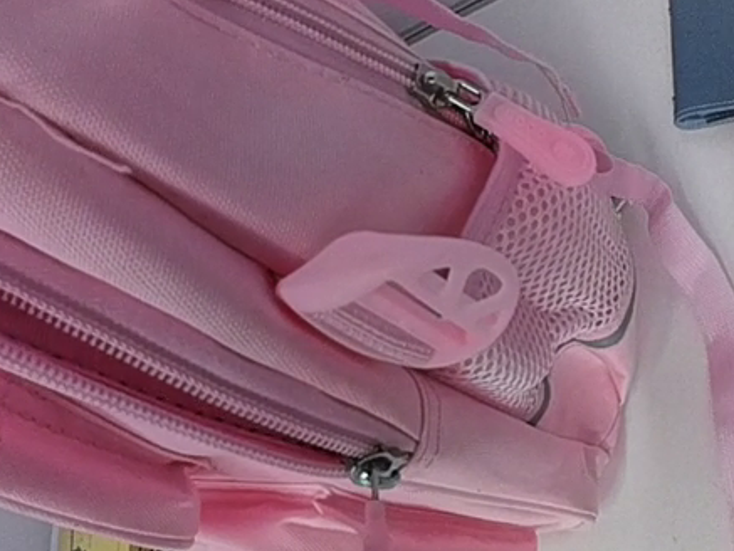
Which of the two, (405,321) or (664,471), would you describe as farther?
(664,471)

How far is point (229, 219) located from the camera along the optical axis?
0.321 ft

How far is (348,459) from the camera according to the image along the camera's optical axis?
4.81 inches

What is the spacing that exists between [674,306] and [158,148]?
26.2cm

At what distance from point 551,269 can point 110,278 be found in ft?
0.351

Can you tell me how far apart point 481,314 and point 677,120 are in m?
0.256

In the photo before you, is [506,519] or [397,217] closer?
[397,217]

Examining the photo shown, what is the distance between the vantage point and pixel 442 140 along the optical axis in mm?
128

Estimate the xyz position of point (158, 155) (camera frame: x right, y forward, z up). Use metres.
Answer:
(-0.034, 0.090, 0.020)

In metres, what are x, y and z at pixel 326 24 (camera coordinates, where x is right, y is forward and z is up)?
(-0.009, 0.114, 0.053)

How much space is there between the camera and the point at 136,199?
0.088m

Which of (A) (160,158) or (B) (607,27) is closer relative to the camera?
(A) (160,158)

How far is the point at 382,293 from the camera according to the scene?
9.8 cm

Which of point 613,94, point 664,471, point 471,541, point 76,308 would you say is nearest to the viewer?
point 76,308

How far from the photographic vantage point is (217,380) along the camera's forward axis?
99mm

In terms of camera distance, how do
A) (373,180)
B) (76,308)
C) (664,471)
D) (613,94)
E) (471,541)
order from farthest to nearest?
(613,94) > (664,471) > (471,541) > (373,180) > (76,308)

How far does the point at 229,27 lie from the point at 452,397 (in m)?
0.099

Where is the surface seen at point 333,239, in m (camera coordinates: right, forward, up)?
(-0.006, 0.109, 0.007)

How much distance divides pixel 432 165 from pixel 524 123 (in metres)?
0.025

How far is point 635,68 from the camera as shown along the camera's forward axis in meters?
0.330

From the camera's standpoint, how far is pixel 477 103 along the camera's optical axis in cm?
13.1

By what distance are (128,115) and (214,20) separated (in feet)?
0.088

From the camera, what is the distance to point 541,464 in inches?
7.19
